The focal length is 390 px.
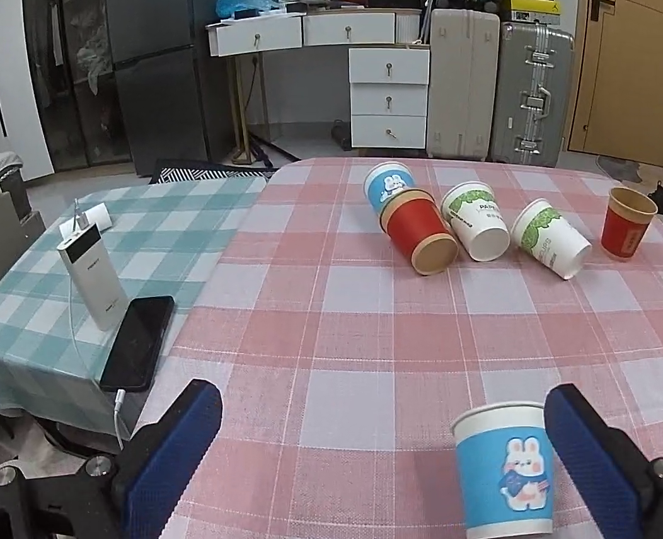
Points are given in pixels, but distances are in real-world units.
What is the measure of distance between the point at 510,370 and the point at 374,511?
0.573 feet

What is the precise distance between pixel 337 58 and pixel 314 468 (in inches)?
83.16

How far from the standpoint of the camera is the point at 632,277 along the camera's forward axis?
0.39 metres

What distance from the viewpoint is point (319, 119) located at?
2164mm

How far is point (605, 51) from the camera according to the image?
1.58m

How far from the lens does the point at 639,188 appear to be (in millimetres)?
1601

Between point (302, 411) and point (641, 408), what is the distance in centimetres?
30.4

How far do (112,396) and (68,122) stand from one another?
7.624ft

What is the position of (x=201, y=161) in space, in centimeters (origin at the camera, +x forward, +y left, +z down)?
(187.1, 67.6, -54.8)

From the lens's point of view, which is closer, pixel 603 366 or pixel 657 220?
pixel 603 366

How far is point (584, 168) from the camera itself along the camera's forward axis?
1784 millimetres

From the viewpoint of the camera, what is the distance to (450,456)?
255 millimetres

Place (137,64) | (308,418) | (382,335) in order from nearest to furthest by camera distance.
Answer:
(308,418)
(382,335)
(137,64)

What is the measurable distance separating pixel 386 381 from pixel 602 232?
1.232 ft

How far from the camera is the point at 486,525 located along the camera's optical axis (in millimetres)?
173

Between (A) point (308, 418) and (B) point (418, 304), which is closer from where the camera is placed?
(A) point (308, 418)

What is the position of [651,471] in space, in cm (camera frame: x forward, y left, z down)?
(5.4, -6.9, 4.5)

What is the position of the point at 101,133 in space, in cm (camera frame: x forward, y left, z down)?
(196.5, 142.6, -81.4)

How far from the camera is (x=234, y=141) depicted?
2.06m

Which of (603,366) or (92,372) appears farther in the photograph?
(92,372)

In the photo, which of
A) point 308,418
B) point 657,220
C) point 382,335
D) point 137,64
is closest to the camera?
point 308,418

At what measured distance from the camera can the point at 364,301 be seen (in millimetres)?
401

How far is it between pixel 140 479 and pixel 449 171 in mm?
675
